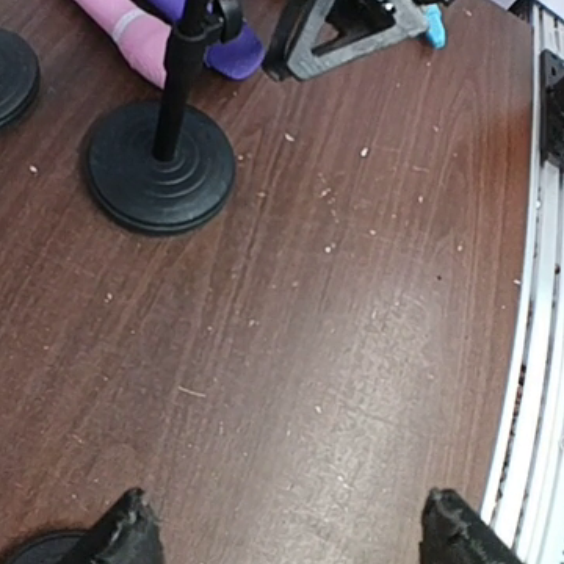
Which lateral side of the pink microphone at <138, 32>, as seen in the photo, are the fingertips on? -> Right
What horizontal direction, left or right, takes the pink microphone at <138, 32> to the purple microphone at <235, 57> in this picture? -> Right
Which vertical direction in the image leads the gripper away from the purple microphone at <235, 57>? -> Down
